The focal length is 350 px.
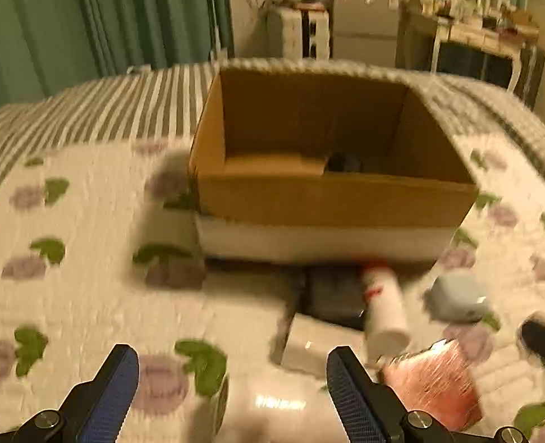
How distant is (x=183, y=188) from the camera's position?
0.357 m

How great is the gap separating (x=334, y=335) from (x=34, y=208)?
12.69 inches

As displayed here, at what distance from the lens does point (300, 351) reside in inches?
8.00

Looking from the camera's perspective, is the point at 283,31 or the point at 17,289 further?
the point at 283,31

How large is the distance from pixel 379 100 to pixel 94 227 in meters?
0.340

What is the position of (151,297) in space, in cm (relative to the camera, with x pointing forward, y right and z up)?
(24.9, -9.3, -5.8)

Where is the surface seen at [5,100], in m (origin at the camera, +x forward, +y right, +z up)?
(1.020, -1.040, 0.531)

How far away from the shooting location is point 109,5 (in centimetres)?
174.4

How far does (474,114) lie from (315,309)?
0.523 metres

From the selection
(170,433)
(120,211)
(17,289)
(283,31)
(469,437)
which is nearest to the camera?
(469,437)

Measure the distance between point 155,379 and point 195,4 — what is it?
2.319m

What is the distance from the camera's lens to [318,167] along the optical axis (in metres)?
0.403

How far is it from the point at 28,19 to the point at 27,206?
149.8cm

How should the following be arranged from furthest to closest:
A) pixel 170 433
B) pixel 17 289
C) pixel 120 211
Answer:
pixel 120 211 > pixel 17 289 > pixel 170 433

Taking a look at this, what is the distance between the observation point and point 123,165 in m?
0.372

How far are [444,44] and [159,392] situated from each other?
2551 mm

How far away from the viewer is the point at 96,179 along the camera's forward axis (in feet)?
1.155

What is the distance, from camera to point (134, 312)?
0.759 ft

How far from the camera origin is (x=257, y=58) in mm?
2137

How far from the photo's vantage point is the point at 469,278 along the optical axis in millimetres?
267

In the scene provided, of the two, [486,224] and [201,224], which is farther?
[486,224]

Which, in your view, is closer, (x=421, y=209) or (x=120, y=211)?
(x=421, y=209)

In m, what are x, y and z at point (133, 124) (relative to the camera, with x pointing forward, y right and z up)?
(0.434, -0.185, 0.137)
